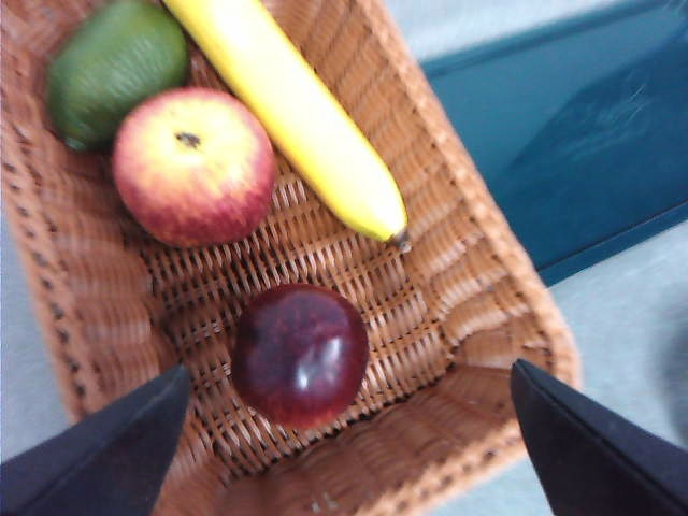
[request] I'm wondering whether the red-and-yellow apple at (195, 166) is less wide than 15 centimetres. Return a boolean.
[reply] True
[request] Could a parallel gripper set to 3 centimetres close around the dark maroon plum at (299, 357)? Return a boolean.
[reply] False
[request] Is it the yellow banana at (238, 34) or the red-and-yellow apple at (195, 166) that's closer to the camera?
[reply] The red-and-yellow apple
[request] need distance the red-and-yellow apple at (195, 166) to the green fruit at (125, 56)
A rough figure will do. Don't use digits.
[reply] Seven centimetres
